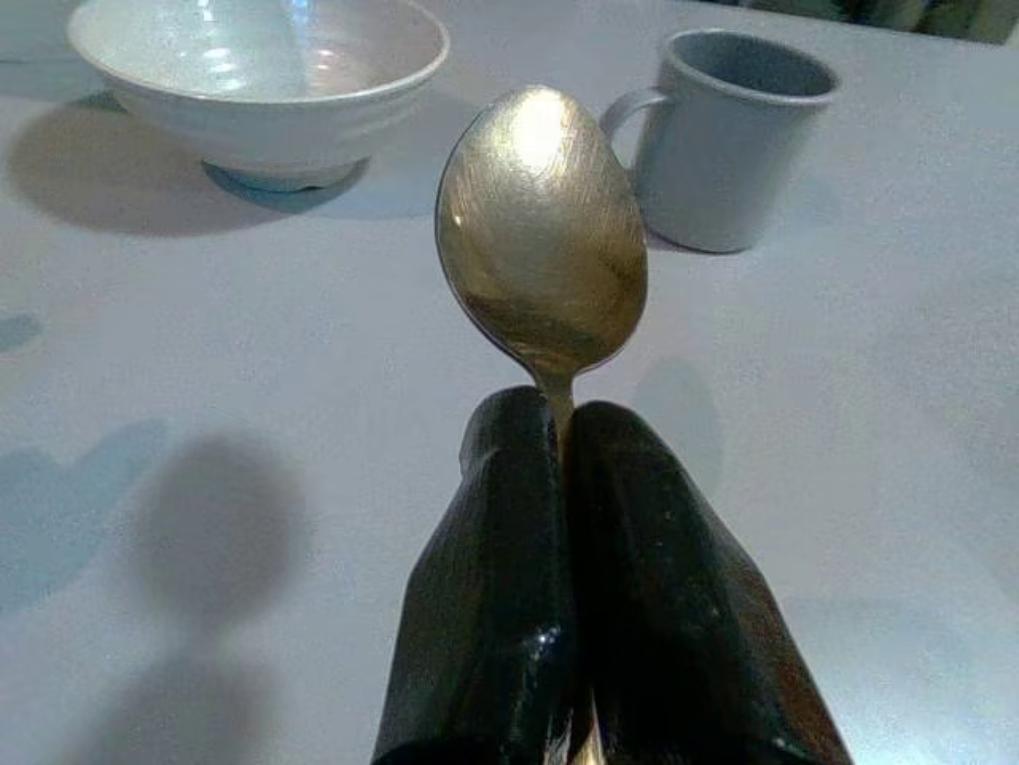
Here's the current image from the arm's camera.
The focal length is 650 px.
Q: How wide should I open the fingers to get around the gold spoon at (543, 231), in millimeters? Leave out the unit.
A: 48
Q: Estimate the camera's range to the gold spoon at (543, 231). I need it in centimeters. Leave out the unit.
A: 11.6
